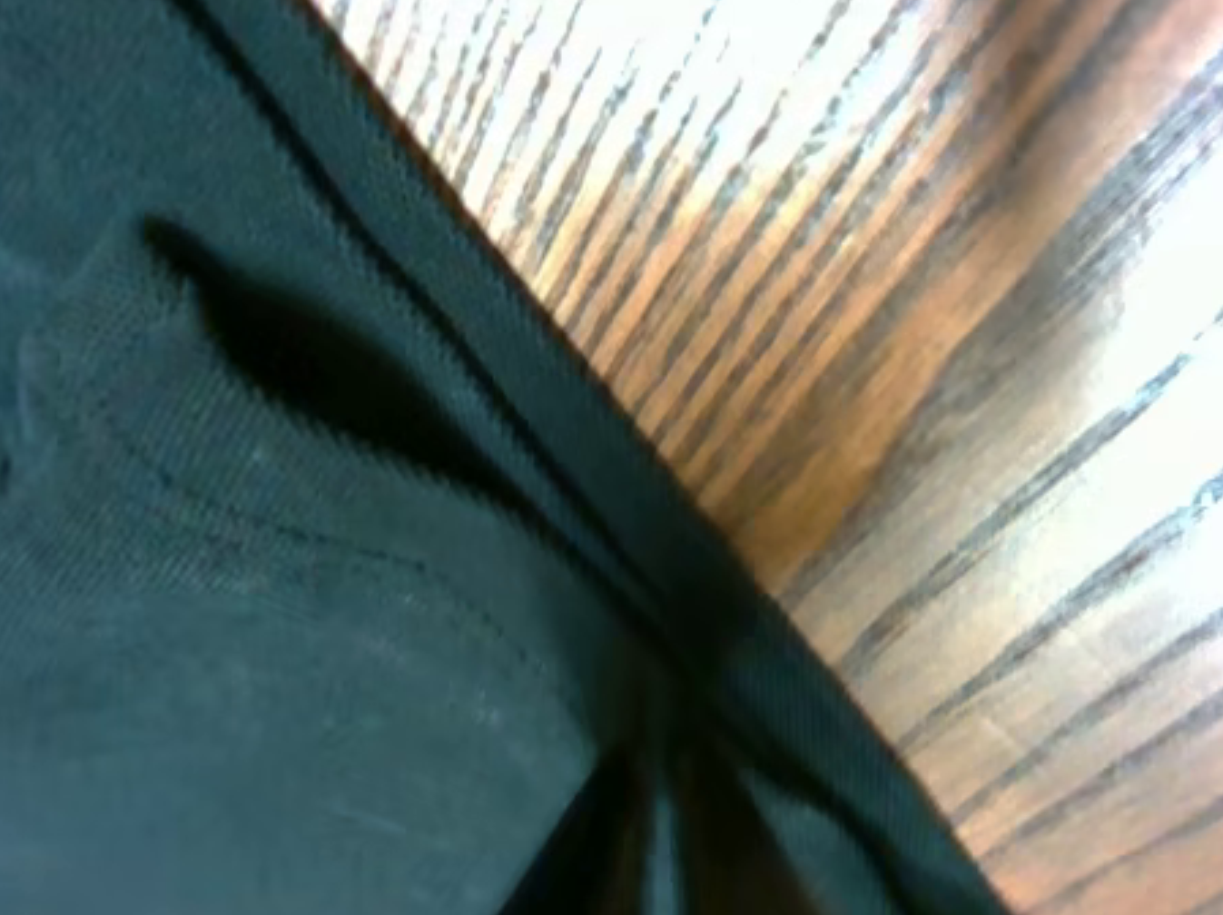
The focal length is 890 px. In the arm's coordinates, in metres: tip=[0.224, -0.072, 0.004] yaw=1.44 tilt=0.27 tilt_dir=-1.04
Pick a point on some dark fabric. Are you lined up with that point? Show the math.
Dark fabric: at (295, 635)
Going straight down, the gripper lands at: (678, 716)
Gap right in the image: about -0.051 m
Gap up in the image: about 0.001 m
Image right, in the arm's axes = (cos(yaw), sin(yaw)) = (cos(1.44), sin(1.44)) = (0.130, 0.991)
Image up, in the arm's axes = (-sin(yaw), cos(yaw)) = (-0.991, 0.130)
Move = gap right * image right + gap up * image up = -0.051 * (0.130, 0.991) + 0.001 * (-0.991, 0.130) = (-0.008, -0.050) m
Goal = tip + move = (0.224, -0.072) + (-0.008, -0.050) = (0.216, -0.122) m
Length of the move = sqrt((-0.008)^2 + (-0.050)^2) = 0.051 m
Lined up (within 0.02 m)? 0.051 >= 0.02, so no
